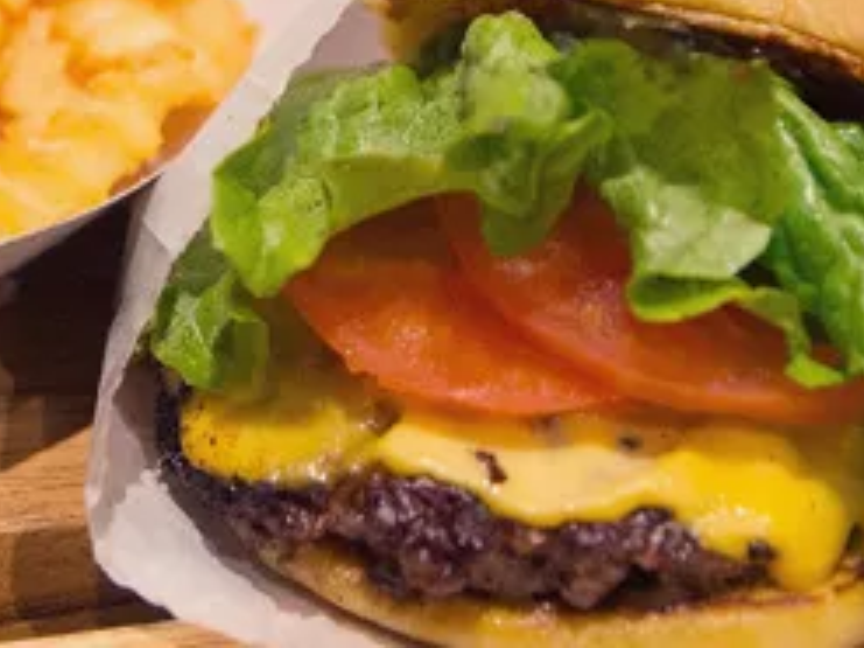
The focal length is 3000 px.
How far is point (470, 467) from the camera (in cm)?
38.7
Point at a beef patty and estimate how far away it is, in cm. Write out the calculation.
Position in the image: (459, 537)
Edges: (166, 474), (760, 579)
Apparent size = sqrt((760 - 166)^2 + (579 - 474)^2) = 603 px
Physical size ≈ 7.7 cm
Depth = focal length * physical size / apparent size = 3000 * 7.7 / 603 = 38.3 cm
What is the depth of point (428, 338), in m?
0.40
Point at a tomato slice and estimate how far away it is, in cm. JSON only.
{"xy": [631, 345], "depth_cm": 39.3}
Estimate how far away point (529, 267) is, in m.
0.40
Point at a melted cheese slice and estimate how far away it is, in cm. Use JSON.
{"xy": [568, 467], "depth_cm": 38.8}
